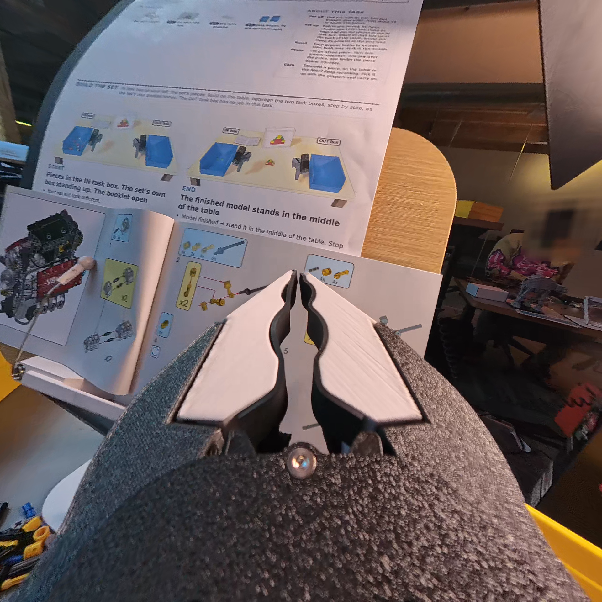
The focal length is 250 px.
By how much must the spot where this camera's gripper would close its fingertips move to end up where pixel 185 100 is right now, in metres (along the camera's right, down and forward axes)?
(-0.091, -0.143, 0.045)

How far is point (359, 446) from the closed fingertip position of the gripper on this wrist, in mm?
107

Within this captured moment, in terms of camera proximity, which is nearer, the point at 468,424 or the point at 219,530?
the point at 219,530

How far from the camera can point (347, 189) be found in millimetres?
164

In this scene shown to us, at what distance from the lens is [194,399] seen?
0.225ft

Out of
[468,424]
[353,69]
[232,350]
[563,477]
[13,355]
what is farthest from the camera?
[563,477]

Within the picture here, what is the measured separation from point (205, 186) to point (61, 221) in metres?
0.130

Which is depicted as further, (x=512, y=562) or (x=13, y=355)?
(x=13, y=355)

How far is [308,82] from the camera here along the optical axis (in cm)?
18.5

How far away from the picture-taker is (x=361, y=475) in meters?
0.050

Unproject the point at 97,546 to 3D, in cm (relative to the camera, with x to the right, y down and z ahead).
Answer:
(-3.3, 4.0, 4.1)

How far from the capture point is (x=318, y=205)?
166 millimetres

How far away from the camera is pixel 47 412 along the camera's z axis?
337mm

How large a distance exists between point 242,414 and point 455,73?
12.932 feet

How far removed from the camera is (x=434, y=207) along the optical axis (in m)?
0.157

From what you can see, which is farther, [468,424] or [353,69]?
[353,69]

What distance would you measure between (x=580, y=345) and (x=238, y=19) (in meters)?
1.826

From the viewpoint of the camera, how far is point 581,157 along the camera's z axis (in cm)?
24.8

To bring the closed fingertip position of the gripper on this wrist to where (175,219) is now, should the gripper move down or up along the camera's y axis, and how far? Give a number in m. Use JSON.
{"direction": "up", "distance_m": 0.047}

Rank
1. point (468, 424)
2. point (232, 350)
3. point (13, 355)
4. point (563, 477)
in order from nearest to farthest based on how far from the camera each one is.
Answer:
point (468, 424)
point (232, 350)
point (13, 355)
point (563, 477)

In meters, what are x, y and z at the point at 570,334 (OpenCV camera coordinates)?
(1.320, 0.162, 1.239)

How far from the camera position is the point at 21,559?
0.677 ft

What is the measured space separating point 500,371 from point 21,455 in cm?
243.1

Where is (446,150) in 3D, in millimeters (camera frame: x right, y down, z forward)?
(1813, -1871, 3150)

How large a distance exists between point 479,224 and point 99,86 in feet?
4.624

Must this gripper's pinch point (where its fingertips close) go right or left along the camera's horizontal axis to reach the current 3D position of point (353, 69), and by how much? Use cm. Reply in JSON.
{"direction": "right", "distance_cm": 3.8}

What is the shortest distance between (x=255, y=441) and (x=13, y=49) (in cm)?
692.3
